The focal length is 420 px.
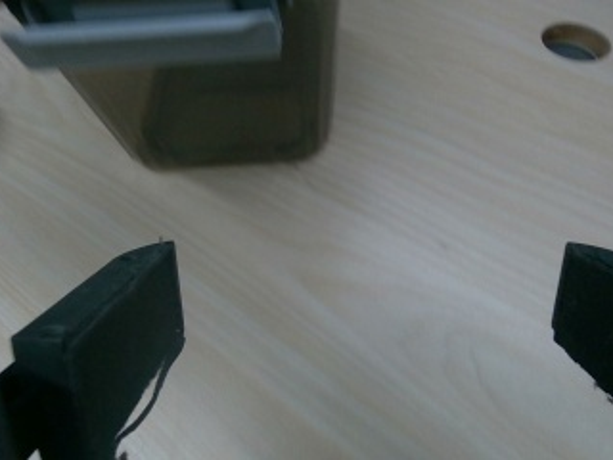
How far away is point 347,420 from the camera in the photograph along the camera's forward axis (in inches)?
6.96

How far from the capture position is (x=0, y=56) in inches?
13.09

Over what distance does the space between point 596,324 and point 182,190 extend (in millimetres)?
221

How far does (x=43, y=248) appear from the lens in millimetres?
236

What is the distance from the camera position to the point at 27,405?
5.9cm

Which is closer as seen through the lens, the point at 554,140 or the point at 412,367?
the point at 412,367

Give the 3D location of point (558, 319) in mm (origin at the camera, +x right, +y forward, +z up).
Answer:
(53, 83, -19)

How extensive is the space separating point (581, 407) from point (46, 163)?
0.320m

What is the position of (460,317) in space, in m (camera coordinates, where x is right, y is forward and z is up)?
(0.075, 0.197, -0.042)

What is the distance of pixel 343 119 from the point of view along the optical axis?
27.3 centimetres

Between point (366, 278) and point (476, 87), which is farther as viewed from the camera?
point (476, 87)

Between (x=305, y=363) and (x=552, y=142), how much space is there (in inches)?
7.93

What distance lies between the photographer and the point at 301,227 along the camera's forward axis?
0.756 feet

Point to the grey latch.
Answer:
(144, 35)

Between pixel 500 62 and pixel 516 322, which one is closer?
pixel 516 322

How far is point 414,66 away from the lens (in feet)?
0.976

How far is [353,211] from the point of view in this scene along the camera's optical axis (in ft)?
0.766

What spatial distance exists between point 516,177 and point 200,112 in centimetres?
18.3
